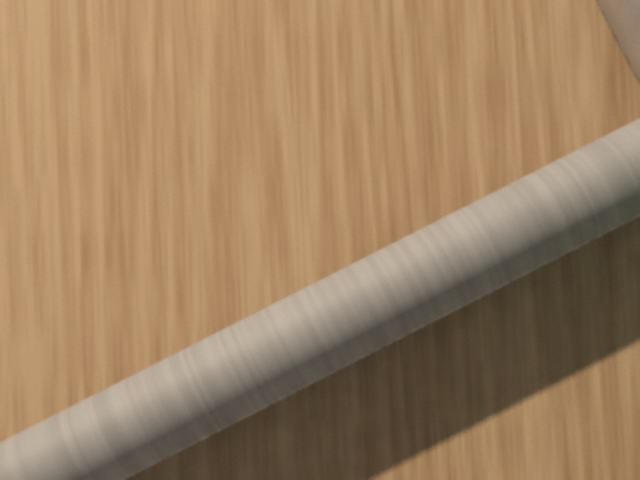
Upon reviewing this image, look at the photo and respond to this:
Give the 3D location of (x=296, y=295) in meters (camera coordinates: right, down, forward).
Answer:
(-0.007, 0.015, 0.325)

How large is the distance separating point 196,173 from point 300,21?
0.181ft

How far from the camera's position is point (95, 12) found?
13.69 inches

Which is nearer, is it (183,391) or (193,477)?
(183,391)

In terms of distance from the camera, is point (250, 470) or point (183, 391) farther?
point (250, 470)

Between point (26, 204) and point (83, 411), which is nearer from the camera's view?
point (83, 411)

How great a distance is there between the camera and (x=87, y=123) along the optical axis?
34.5 centimetres

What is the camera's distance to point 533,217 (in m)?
0.319

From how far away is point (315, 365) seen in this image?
31.8 cm

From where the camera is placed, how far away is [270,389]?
0.318m

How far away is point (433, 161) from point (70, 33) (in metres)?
0.115

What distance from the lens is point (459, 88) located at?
1.139 ft

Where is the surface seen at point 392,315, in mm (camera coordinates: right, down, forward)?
(20, 21, 318)

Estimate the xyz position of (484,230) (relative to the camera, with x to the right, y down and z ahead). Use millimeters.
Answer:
(45, -3, 319)

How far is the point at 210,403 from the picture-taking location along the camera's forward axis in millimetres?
315

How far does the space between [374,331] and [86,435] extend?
8.3cm

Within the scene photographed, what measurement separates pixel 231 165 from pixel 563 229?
0.323 feet

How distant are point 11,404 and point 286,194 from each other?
10.1 cm

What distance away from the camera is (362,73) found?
0.347 meters

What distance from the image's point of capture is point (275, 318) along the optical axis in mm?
319
